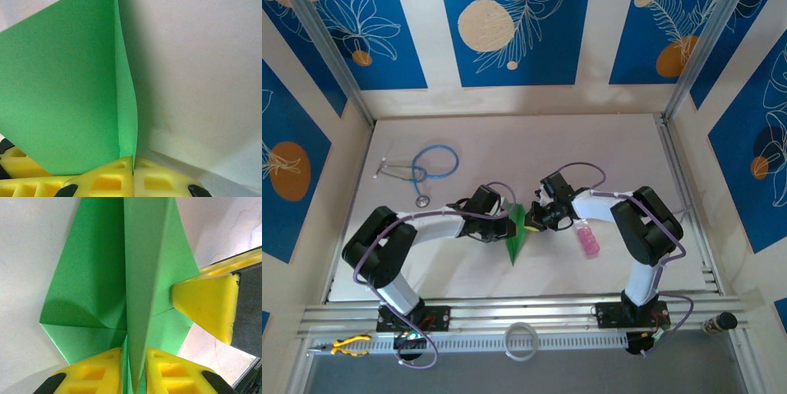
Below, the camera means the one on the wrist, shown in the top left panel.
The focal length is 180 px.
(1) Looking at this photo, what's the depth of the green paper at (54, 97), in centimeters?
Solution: about 8.2 cm
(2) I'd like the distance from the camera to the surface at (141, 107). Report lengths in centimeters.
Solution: about 9.3 cm
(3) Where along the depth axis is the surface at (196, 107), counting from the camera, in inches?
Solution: about 2.8 in
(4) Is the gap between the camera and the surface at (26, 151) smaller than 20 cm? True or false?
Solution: true
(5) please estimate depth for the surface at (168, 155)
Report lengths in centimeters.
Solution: about 9.4 cm
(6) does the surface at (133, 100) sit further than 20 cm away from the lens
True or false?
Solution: false
